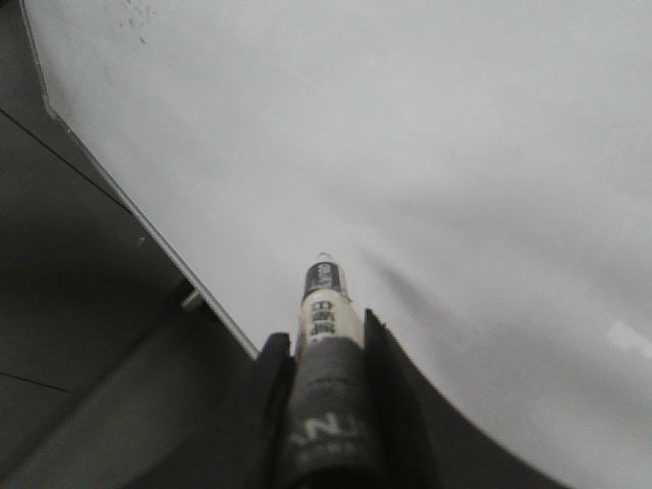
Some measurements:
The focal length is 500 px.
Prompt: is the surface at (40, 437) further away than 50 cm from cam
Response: yes

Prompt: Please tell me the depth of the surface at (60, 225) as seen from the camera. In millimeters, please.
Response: approx. 964 mm

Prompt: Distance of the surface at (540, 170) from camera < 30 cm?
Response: yes

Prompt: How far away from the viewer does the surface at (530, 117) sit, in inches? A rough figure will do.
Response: approx. 7 in

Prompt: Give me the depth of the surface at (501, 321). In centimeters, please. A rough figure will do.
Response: approx. 21 cm

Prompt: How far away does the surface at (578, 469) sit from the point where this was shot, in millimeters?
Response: approx. 208 mm

